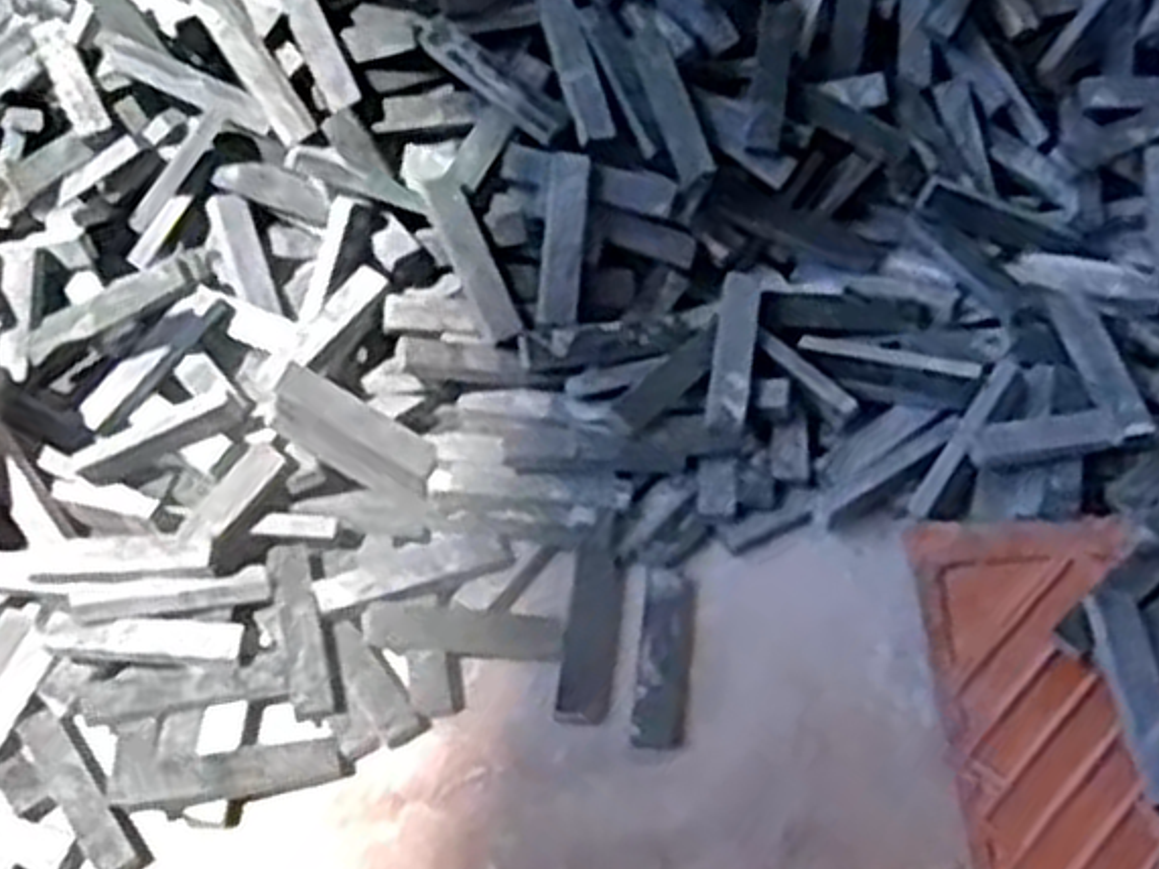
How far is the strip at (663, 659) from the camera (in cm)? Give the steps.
Edges: (674, 568), (655, 751)
Actual span ≈ 6.0 cm
Apparent span = √((674 − 655)² + (751 − 568)²) = 184 px
Focal length ≈ 1550 px
Depth = focal length × actual span ÷ apparent span = 1550 × 6.0 ÷ 184 = 50.5 cm
